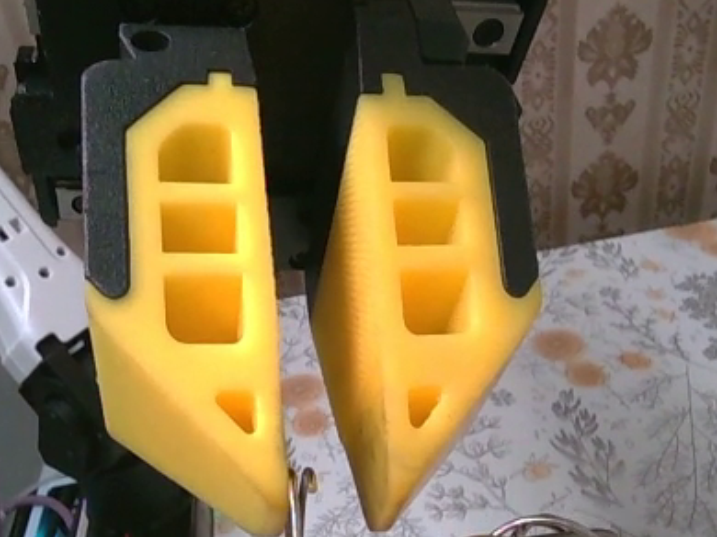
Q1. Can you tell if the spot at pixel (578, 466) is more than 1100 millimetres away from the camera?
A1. No.

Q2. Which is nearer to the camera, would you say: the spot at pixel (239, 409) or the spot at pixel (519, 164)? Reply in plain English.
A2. I'd say the spot at pixel (239, 409).

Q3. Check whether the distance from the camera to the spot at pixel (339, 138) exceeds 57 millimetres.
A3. Yes.

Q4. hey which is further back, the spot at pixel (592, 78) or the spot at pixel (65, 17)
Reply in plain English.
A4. It's the spot at pixel (592, 78).

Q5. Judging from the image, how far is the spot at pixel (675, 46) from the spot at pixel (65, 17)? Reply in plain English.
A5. About 699 millimetres.

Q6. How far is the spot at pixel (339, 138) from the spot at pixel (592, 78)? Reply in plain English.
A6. I get 631 millimetres.

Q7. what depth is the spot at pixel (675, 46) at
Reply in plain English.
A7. The spot at pixel (675, 46) sits about 709 millimetres away.

